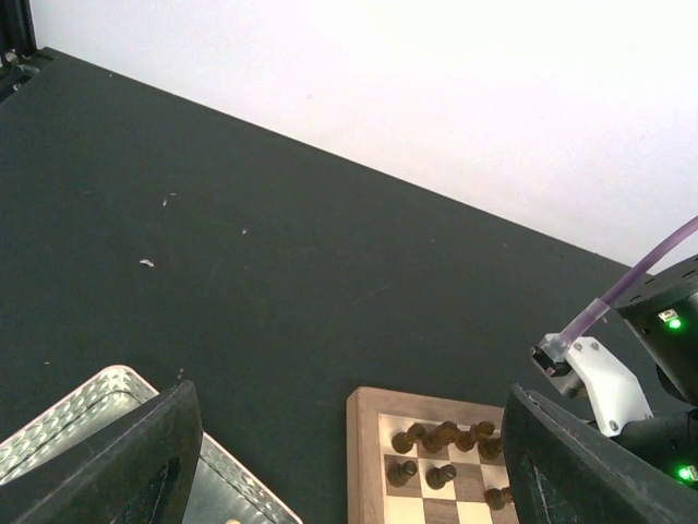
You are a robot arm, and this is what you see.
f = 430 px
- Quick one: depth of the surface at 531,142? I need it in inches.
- 24.0 inches
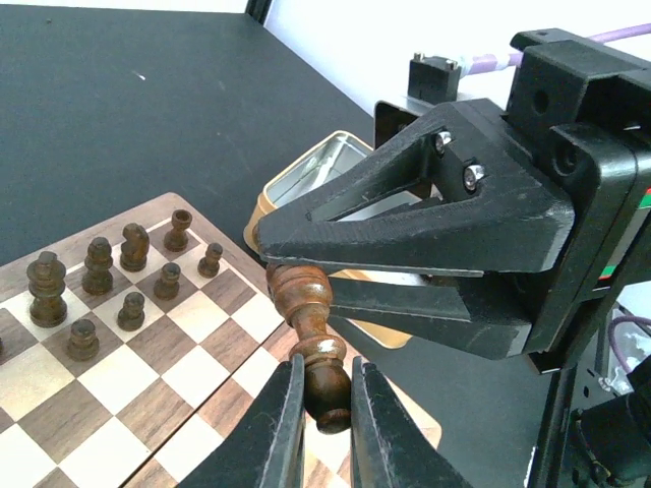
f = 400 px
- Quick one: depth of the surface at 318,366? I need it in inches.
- 3.6 inches
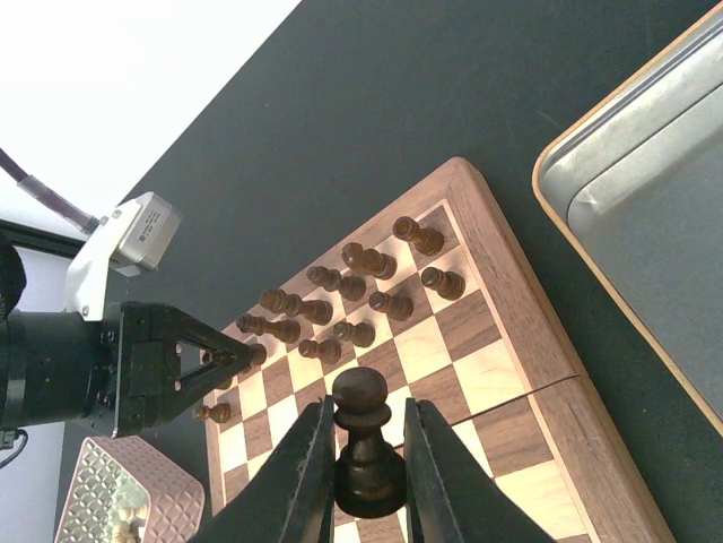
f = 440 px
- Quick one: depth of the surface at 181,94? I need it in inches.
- 23.9 inches
